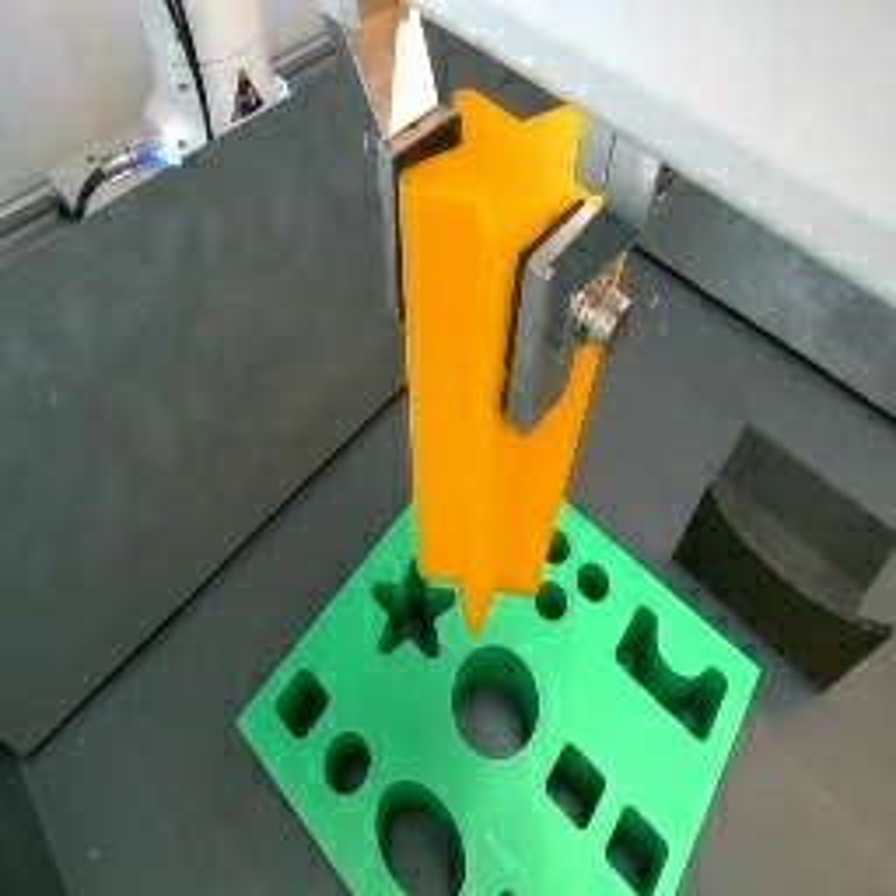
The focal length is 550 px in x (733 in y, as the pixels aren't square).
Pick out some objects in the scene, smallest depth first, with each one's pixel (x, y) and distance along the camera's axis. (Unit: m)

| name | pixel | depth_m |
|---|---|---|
| green shape sorting board | [635, 708] | 0.328 |
| black curved block | [778, 544] | 0.419 |

